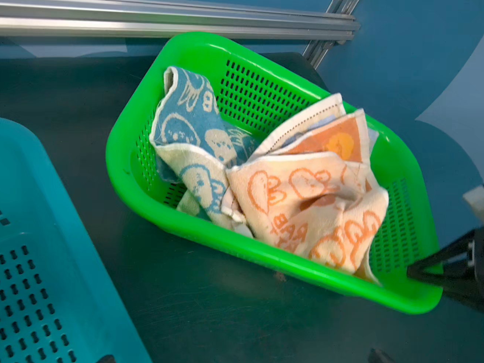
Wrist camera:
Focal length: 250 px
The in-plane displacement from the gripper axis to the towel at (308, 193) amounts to 0.08 metres to the right and 0.03 metres down.
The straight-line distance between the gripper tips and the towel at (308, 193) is 0.22 metres.
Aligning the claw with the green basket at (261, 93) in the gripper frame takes 0.03 metres to the right and 0.06 metres up.
